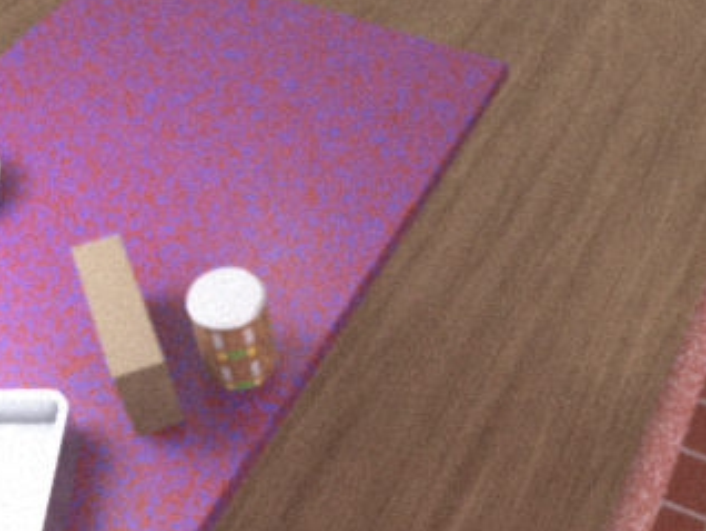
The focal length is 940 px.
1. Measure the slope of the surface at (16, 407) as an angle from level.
Roughly 89 degrees
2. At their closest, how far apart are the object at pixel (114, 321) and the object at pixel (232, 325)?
Roughly 0.036 metres
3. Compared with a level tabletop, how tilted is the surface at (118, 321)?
Roughly 0 degrees
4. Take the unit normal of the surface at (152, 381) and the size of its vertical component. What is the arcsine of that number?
Roughly 0 degrees
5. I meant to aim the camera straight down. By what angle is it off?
Roughly 41 degrees
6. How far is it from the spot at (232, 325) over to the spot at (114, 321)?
Roughly 0.112 metres
